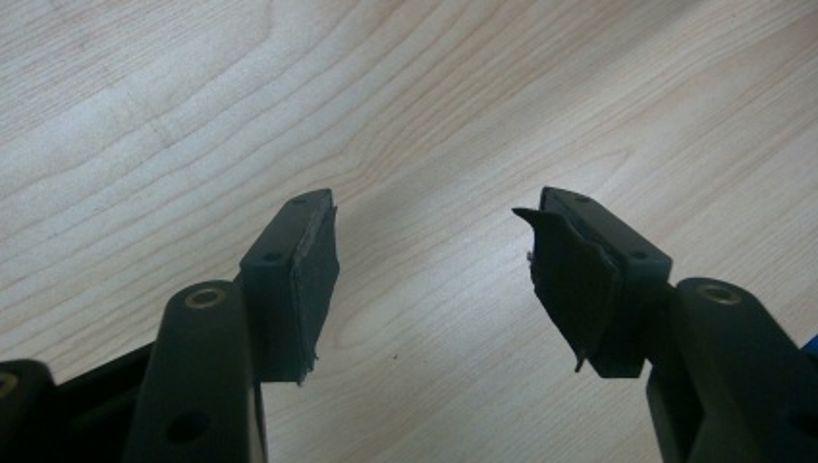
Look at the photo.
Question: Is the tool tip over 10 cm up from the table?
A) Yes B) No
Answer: B) No

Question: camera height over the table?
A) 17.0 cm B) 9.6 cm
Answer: A) 17.0 cm

